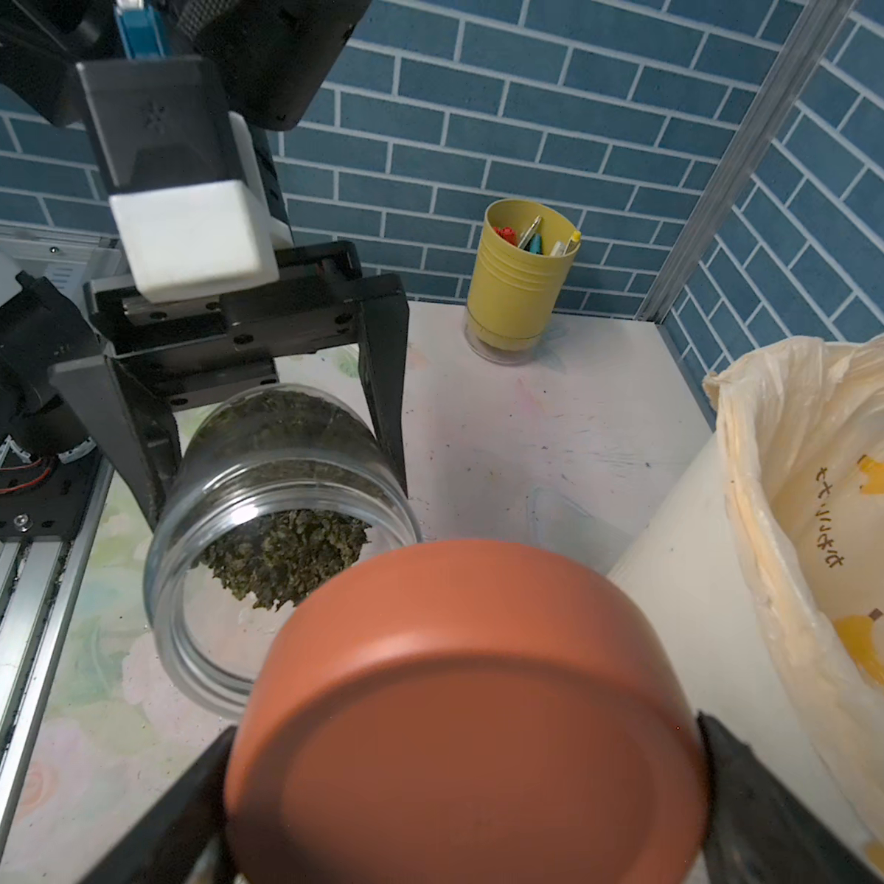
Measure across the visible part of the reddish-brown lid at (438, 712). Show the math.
Real size: about 6.6 cm
Edge pixels: (245, 712), (689, 712)
Size in the image = 689 - 245 = 444 px
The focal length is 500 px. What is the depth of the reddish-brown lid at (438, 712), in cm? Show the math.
Depth = focal length * real size / size in the image = 500 * 6.6 / 444 = 7.4 cm
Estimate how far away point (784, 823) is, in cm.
6.7
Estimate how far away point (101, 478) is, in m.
0.466
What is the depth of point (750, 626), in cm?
19.8
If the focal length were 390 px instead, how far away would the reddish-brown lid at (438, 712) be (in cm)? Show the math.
Depth = focal length * real size / size in the image = 390 * 6.6 / 444 = 5.8 cm
